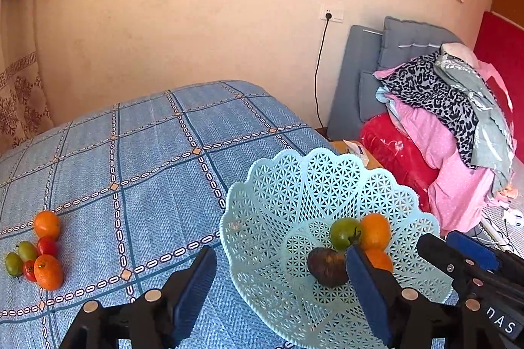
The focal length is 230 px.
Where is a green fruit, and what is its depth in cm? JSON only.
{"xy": [345, 230], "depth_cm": 20.9}
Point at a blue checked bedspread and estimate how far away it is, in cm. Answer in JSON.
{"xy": [136, 177], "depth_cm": 26.8}
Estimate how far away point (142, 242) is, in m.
0.21
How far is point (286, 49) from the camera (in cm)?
112.6
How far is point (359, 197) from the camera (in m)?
0.26
